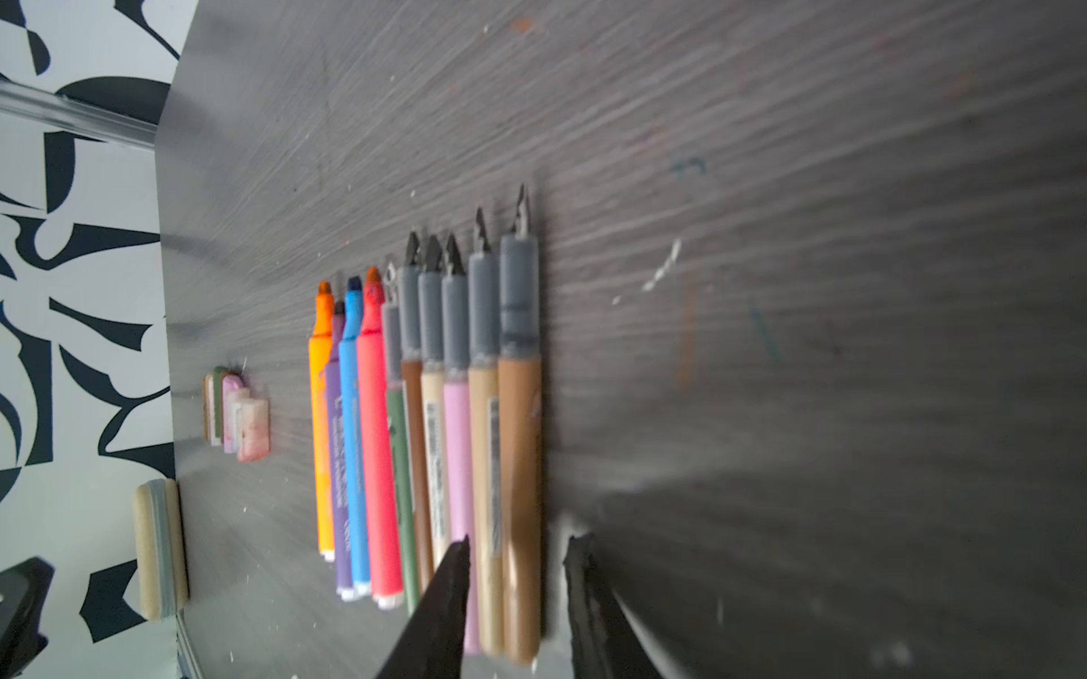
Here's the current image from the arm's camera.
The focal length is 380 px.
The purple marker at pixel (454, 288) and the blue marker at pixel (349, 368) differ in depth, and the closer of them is the purple marker.
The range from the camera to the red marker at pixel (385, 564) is 0.143 meters.
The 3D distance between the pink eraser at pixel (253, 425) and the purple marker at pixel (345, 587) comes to 0.158 meters.
